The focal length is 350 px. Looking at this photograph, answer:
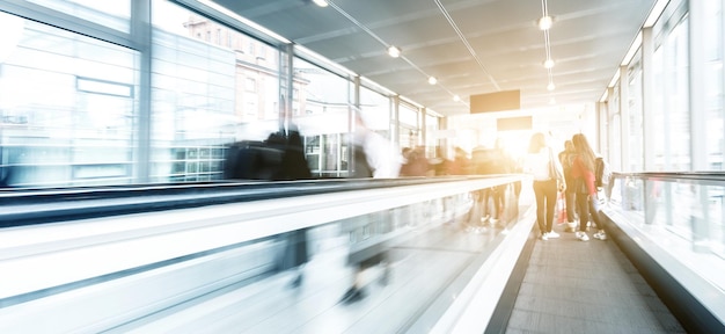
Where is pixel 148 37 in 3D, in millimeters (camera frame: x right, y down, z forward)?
(-2221, -1342, 3625)

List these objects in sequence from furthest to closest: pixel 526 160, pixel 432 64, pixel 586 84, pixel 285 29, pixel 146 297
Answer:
pixel 586 84 → pixel 432 64 → pixel 285 29 → pixel 526 160 → pixel 146 297

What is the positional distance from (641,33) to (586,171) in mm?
3070

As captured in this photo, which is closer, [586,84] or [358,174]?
[358,174]

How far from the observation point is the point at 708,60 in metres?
3.81

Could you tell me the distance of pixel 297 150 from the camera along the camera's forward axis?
2.60 m

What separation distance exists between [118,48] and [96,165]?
1302 mm

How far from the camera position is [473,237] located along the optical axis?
9.65 feet

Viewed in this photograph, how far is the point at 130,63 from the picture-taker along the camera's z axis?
3465 millimetres

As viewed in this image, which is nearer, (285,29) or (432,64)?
(285,29)

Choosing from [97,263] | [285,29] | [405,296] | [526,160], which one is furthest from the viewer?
[285,29]

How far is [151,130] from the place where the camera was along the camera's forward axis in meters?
3.54

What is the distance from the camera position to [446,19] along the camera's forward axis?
5.14m

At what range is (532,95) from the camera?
981cm

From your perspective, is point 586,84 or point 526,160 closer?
point 526,160

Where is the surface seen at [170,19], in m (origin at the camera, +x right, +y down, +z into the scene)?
(-2.11, -1.63, 3.85)

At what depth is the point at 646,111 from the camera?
18.5 ft

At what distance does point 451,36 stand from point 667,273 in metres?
4.46

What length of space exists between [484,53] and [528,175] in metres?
2.66

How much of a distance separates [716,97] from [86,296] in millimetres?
5220

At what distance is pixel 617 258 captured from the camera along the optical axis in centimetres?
377

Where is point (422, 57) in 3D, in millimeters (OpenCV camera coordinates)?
(1166, -2139, 6816)

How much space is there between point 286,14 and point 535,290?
466 cm
